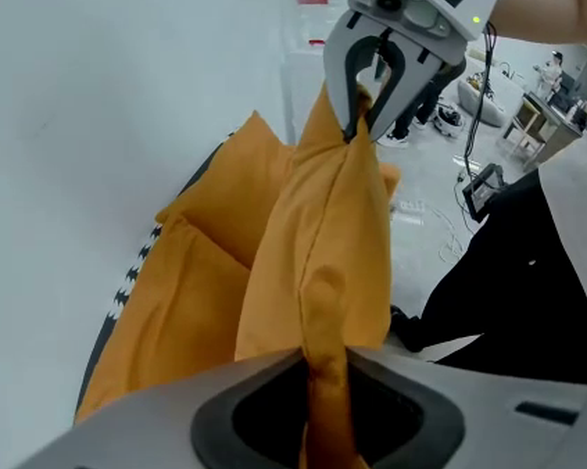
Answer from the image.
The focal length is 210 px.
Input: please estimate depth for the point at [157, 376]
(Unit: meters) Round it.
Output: around 0.38 m
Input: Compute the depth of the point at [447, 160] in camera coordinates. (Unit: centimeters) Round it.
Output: around 168 cm
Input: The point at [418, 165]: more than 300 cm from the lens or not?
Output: no
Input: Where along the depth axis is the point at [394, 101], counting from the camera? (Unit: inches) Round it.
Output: around 6 in
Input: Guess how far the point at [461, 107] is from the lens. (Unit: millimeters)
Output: around 2400 mm
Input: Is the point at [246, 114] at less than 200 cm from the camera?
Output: yes
